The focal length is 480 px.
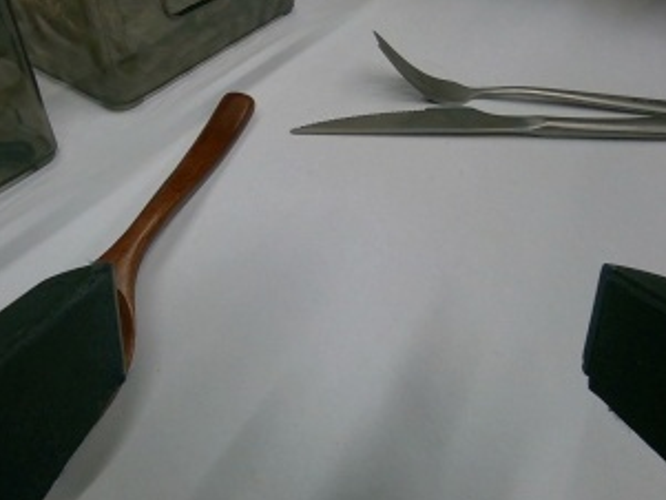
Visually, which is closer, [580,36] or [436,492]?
[436,492]

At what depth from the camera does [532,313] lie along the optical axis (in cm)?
17.9

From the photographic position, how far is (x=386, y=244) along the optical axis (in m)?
0.190

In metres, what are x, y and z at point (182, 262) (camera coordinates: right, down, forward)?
(-0.054, 0.004, 0.170)

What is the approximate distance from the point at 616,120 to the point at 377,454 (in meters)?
0.226

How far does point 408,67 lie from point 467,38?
0.085 meters

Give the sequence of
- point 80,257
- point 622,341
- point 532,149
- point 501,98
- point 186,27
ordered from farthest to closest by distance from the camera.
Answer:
1. point 501,98
2. point 532,149
3. point 186,27
4. point 80,257
5. point 622,341

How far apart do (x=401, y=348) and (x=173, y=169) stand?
118mm

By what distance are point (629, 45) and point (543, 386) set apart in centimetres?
28.7

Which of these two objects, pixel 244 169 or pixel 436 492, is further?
pixel 244 169

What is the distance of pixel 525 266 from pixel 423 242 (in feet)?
0.135

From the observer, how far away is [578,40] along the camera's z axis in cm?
33.0

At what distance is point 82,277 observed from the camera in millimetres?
72

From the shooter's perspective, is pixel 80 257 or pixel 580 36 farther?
pixel 580 36

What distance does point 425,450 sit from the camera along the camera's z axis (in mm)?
141

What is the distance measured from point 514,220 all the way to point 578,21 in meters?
0.231

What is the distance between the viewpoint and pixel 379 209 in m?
0.202

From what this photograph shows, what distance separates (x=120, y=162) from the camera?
197 millimetres

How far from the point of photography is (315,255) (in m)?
0.181

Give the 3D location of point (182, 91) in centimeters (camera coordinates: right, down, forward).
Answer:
(-7.4, -7.8, 23.3)

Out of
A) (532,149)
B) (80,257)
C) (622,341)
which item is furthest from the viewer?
(532,149)

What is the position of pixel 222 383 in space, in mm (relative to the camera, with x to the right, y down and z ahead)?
(-34, 40, 144)

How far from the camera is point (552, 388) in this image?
16.0 cm
